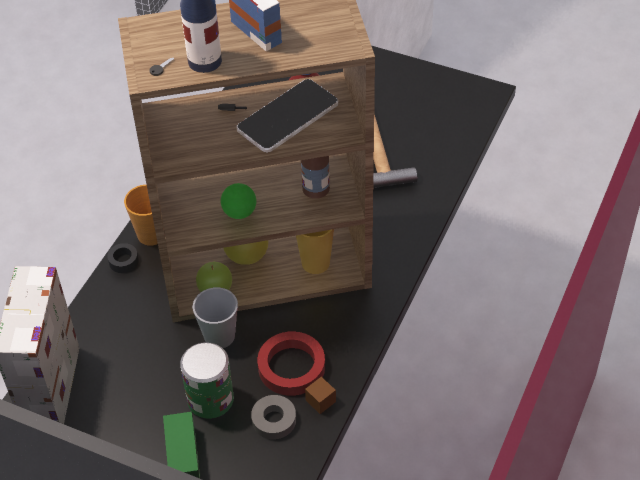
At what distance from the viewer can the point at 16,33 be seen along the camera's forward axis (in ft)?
12.776

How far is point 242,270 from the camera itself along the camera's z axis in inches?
85.24

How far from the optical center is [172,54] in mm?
1762

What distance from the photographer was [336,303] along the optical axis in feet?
6.992

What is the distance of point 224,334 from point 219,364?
123 millimetres

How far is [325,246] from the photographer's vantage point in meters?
2.098

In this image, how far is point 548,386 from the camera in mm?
1833

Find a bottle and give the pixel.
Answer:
[315, 177]

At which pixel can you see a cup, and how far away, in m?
(216,315), 2.091 m

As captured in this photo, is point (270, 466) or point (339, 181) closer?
point (270, 466)

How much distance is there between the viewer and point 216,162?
1.862 m

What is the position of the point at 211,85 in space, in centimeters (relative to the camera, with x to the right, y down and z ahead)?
(-14.8, -21.1, 173.0)

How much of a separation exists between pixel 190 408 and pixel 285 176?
0.405 meters

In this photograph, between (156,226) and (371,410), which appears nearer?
(156,226)

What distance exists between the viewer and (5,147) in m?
3.582

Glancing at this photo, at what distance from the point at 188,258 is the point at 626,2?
223.2 centimetres

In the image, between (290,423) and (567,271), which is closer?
(290,423)

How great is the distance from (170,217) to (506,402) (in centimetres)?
126.7

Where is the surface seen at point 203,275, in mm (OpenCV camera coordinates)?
(-193, 59, 2095)
